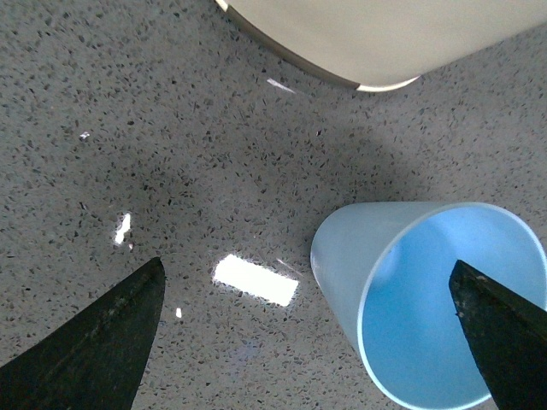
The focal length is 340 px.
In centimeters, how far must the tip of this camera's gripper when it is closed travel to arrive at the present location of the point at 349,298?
2.8

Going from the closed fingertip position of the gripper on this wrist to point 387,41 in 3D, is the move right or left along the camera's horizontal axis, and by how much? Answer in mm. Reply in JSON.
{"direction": "right", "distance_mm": 30}

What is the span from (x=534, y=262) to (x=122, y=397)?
0.143 meters

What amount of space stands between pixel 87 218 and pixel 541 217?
0.275 metres

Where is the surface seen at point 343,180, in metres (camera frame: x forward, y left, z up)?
(0.189, -0.039, 0.016)

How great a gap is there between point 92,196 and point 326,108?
126 mm

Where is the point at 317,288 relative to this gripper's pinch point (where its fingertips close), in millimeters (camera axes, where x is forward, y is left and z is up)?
(91, -15, -26)

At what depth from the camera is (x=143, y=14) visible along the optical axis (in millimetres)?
158

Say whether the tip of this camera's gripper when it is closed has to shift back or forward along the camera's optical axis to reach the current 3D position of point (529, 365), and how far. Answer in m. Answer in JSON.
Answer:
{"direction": "back", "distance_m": 0.028}

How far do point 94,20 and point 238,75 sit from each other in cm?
6.9

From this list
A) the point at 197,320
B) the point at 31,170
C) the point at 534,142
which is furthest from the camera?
the point at 534,142

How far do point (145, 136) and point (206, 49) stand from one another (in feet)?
0.170

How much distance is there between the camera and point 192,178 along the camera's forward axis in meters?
0.170

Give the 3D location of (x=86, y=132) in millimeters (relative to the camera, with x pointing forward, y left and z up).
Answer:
(157, 86, 36)

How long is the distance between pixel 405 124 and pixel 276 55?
0.083m

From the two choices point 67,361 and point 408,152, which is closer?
point 67,361

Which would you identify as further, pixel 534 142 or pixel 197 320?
pixel 534 142

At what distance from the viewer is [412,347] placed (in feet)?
0.491

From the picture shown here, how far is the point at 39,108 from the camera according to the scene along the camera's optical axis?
0.152 m

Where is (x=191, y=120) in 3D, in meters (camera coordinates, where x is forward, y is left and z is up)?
(0.167, 0.040, 0.044)

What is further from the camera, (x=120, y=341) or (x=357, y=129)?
(x=357, y=129)

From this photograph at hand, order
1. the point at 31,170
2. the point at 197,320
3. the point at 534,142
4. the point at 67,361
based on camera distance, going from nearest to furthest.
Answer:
the point at 67,361
the point at 31,170
the point at 197,320
the point at 534,142

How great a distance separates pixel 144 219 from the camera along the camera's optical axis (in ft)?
0.548

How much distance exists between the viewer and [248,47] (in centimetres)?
17.0

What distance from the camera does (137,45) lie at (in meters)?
0.158

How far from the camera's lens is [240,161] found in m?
0.175

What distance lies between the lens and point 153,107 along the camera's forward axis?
16.3cm
